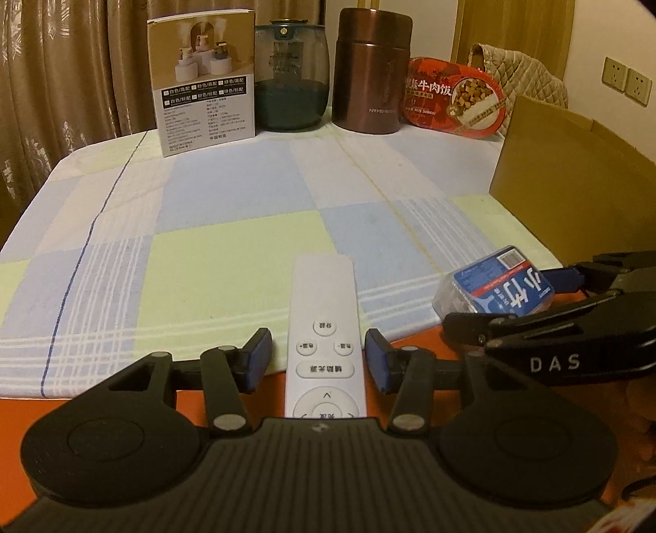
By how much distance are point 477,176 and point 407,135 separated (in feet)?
0.445

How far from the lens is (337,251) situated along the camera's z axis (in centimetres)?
23.0

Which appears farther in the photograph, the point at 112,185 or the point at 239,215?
the point at 112,185

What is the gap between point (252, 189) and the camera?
0.955 feet

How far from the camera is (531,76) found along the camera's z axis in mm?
505

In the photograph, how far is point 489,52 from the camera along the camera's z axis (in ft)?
1.472

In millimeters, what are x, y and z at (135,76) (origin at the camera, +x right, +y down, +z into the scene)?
(-715, -715, 868)

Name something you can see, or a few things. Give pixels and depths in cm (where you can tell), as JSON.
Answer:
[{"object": "red food bowl", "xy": [453, 96], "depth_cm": 43.6}, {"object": "white remote", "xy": [324, 340], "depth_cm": 15.2}, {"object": "glass jar", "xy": [291, 77]}, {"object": "cardboard box", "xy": [573, 176], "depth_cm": 19.9}, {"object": "table", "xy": [230, 197], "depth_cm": 27.9}, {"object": "brown flask", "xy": [371, 72], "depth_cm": 36.8}]

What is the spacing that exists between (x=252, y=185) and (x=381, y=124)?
0.769ft

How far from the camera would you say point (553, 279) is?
174mm

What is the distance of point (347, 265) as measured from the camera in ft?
0.631

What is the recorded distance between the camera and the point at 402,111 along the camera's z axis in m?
0.463

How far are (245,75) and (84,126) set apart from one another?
114.9cm

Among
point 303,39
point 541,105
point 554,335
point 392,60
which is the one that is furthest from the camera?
point 392,60

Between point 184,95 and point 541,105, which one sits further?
point 184,95

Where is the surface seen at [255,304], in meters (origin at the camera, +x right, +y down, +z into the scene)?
(-0.041, 0.028, 0.190)

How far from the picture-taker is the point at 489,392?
6.5cm

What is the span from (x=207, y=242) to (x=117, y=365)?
0.119m
